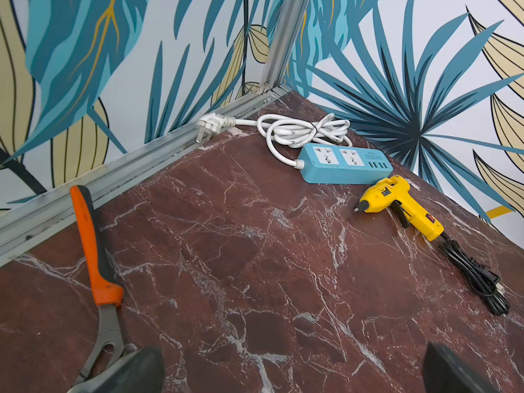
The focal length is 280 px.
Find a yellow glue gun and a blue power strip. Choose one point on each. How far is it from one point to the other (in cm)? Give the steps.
Yellow glue gun: at (387, 194), depth ≈ 40.9 cm
Blue power strip: at (347, 165), depth ≈ 41.2 cm
Offset in the image plane ≈ 7.3 cm
Depth offset = 41.2 - 40.9 = 0.3 cm
Distance = √(offset in the image plane² + depth offset²) = √(7.3² + 0.3²) = 7.3 cm
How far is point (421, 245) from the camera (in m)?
0.411
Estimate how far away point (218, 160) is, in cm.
36.2
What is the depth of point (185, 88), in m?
0.402
